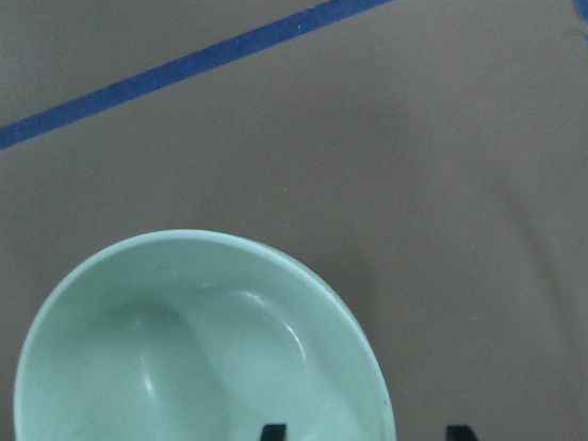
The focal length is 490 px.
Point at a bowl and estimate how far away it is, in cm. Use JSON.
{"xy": [182, 335], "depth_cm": 21.1}
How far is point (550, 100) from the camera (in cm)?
20.1
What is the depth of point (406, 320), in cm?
21.0
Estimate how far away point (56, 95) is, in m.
0.232
